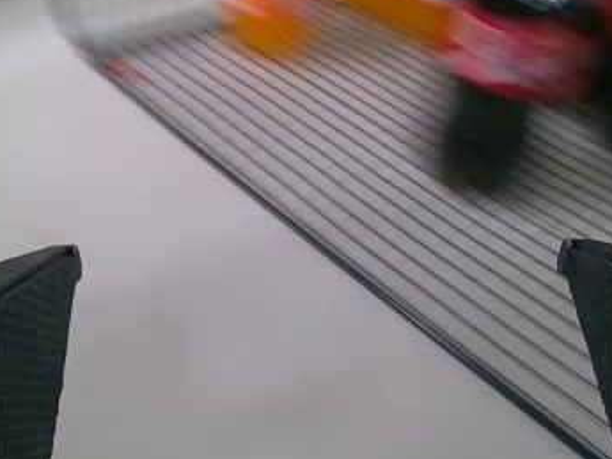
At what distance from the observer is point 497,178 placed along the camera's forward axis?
1.170 ft

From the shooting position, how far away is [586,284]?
0.098m

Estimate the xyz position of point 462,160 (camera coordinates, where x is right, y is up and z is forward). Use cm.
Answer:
(7.7, 3.4, 35.4)

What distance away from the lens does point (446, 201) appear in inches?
14.06

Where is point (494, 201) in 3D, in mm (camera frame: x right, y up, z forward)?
(94, 14, 360)

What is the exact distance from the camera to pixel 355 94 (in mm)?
443

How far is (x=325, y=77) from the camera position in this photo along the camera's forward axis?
45.9 cm

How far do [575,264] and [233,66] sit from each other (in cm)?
38.5

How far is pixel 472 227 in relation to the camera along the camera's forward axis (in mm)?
340

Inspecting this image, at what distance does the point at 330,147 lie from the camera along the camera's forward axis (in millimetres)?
390

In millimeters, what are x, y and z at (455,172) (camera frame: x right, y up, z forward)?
(75, 29, 359)

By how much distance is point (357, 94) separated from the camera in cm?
44.3

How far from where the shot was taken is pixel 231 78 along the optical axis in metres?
0.444
